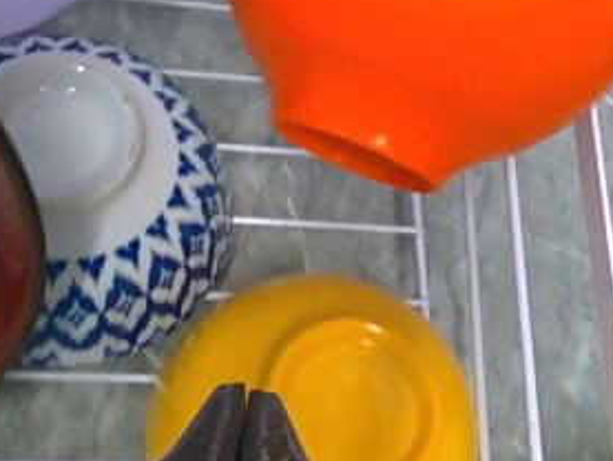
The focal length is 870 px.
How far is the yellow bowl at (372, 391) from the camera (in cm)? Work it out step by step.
Physical span ≈ 9.6 cm
Opposite edges: (184, 343), (473, 453)
Span in the image = √((473 − 184)² + (453 − 343)²) = 309 px
Depth = focal length × physical span ÷ span in the image = 870 × 9.6 ÷ 309 = 27.0 cm
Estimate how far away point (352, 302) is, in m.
0.267
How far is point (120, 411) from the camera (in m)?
0.315
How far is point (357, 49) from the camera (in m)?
0.192
